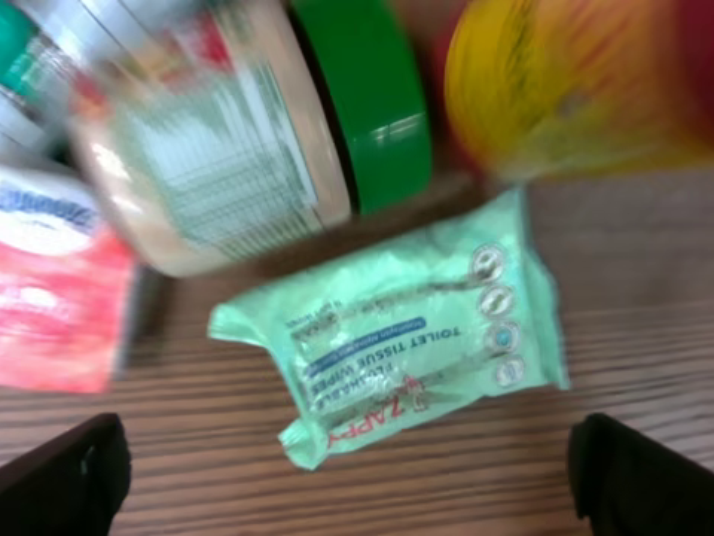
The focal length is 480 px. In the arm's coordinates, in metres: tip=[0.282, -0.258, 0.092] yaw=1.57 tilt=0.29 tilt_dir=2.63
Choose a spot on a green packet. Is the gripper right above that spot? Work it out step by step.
Green packet: pixel (408, 329)
Where the gripper would land: (321, 322)
Error right in the image ≈ 0.031 m
Error up in the image ≈ -0.005 m
Image right, in the arm's axes = (cos(yaw), sin(yaw)) = (cos(1.57), sin(1.57)) = (0.001, 1.000)
Image up, in the arm's axes = (-sin(yaw), cos(yaw)) = (-1.000, 0.001)
Move = error right × image right + error up × image up = 0.031 × (0.001, 1.000) + (-0.005) × (-1.000, 0.001) = (0.005, 0.031) m
Target = tip + move = (0.282, -0.258) + (0.005, 0.031) = (0.287, -0.227) m
Length of the move = √(0.005² + 0.031²) = 0.031 m
Lined up (within 0.02 m)? 0.031 ≥ 0.02, so no
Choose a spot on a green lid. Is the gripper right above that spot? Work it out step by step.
Green lid: pixel (356, 36)
Where the gripper would land: (321, 322)
Error right in the image ≈ 0.007 m
Error up in the image ≈ 0.085 m
Image right, in the arm's axes = (cos(yaw), sin(yaw)) = (cos(1.57), sin(1.57)) = (0.001, 1.000)
Image up, in the arm's axes = (-sin(yaw), cos(yaw)) = (-1.000, 0.001)
Move = error right × image right + error up × image up = 0.007 × (0.001, 1.000) + 0.085 × (-1.000, 0.001) = (-0.085, 0.007) m
Target = tip + move = (0.282, -0.258) + (-0.085, 0.007) = (0.197, -0.251) m
Length of the move = √((-0.085)² + 0.007²) = 0.085 m
Lined up (within 0.02 m)? 0.085 ≥ 0.02, so no
